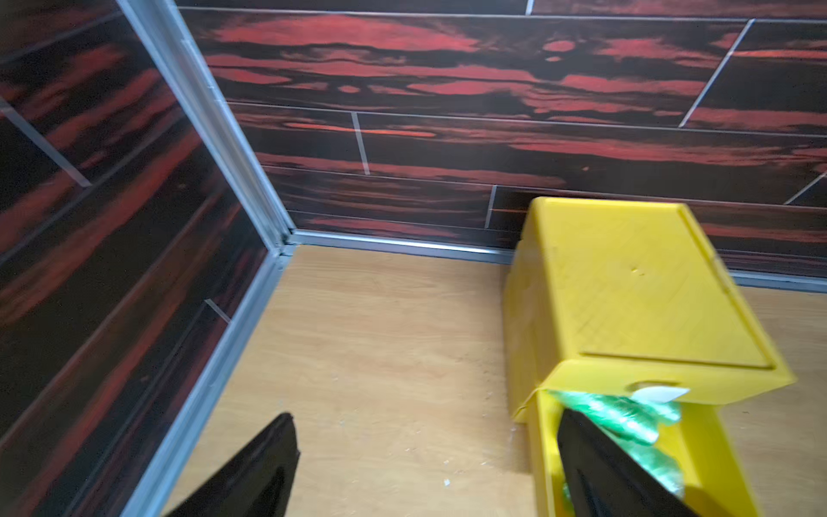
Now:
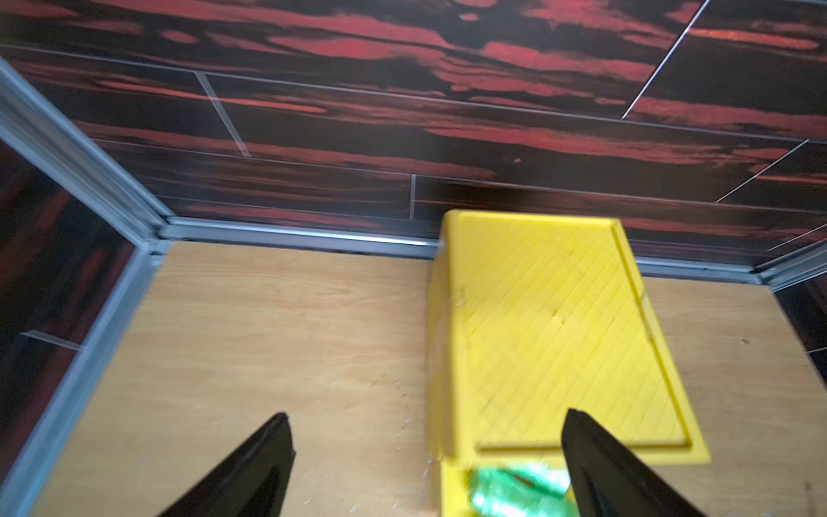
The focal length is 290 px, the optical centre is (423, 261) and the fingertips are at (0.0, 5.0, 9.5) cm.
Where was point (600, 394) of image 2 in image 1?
[682, 327]
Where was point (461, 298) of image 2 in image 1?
[554, 254]
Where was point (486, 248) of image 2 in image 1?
[570, 223]
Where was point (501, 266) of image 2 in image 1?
[583, 235]
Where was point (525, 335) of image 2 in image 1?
[610, 282]
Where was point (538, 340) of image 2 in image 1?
[622, 286]
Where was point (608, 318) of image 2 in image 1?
[683, 274]
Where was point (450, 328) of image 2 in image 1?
[546, 274]
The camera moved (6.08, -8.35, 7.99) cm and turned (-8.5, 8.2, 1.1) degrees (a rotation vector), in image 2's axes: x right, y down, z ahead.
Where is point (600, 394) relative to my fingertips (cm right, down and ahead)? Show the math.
In image 1: (682, 327)
Lens distortion: small
Corrected for the turn = (682, 327) rotated by (8.5, -8.2, -1.1) degrees = (612, 274)
Shift in y = 274 - 394 = -120 px
Pixels from centre = 274 - 261 = 13 px
Depth = (focal length × move down - pixels from centre × move ahead) / shift = (290 × (-8.35) - 13 × 7.99) / (-120) = (-2421.5 - 103.87) / (-120) = -2525.37 / (-120) = 21.0 cm
Right of the camera ≈ 12.8 cm
Down from the camera ≈ 9.0 cm
Offset = (right, down, depth) - fingertips = (12.8, 9.0, 21.0) - (0.0, 5.0, 9.5) = (12.8, 4.0, 11.5) cm
Would the fingertips close on that exact spot? no
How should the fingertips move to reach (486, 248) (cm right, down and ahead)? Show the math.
In image 1: (570, 223)
Lens distortion: small
Corrected for the turn = (570, 223) rotated by (8.5, -8.2, -1.1) degrees = (523, 179)
Shift in y = 179 - 248 = -69 px
Pixels from centre = 179 - 261 = -82 px
Depth = (focal length × move down - pixels from centre × move ahead) / shift = (290 × (-8.35) - (-82) × 7.99) / (-69) = (-2421.5 - (-655.18)) / (-69) = -1766.32 / (-69) = 25.6 cm
Right of the camera = (x - centre x) × depth / focal length = (486 - 423) × 25.6 / 290 = 5.6 cm
Down from the camera = (y - centre y) × depth / focal length = (248 - 261) × 25.6 / 290 = -1.1 cm
Offset = (right, down, depth) - fingertips = (5.6, -1.1, 25.6) - (0.0, 5.0, 9.5) = (5.6, -6.1, 16.1) cm
Would the fingertips close on that exact spot? no
